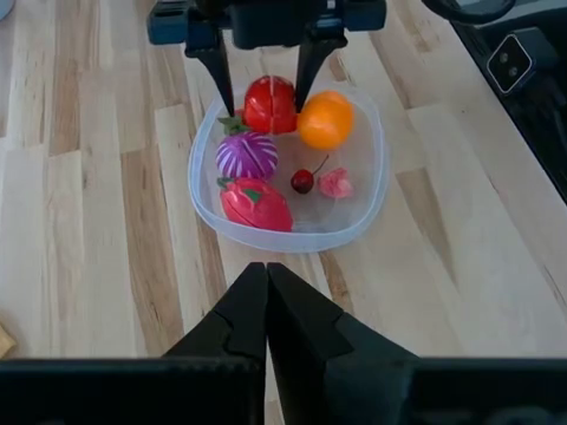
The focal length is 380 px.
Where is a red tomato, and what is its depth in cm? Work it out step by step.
Location: (269, 116)
Edge pixels: (268, 132), (273, 76)
Size in pixels = √((273 − 268)² + (132 − 76)²) = 56 px
True size ≈ 5.2 cm
Depth = focal length × true size / size in pixels = 380 × 5.2 / 56 = 35.3 cm
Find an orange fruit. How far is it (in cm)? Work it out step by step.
Location: (326, 116)
Edge pixels: (309, 146), (343, 95)
Size in pixels = √((343 − 309)² + (146 − 95)²) = 61 px
True size ≈ 5.5 cm
Depth = focal length × true size / size in pixels = 380 × 5.5 / 61 = 34.3 cm
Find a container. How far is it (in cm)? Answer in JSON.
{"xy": [332, 220], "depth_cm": 35.8}
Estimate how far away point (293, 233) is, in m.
0.357
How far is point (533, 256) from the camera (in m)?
0.326
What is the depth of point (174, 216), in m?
0.378
